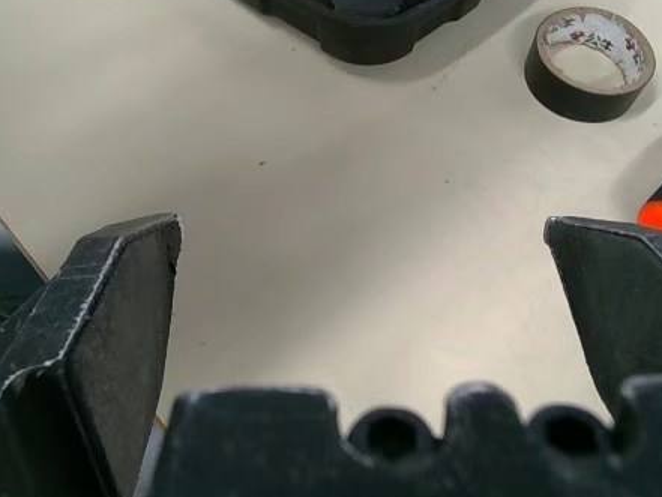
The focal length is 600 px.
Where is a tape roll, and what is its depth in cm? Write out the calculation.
Pixel: (599, 30)
Edges: (535, 38), (641, 91)
Span in the image = sqrt((641 - 535)**2 + (91 - 38)**2) = 119 px
True span ~ 4.8 cm
Depth = focal length * true span / span in the image = 600 * 4.8 / 119 = 24.2 cm
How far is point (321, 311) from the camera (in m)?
0.200
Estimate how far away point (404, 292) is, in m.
0.204
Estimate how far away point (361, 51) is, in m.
0.255
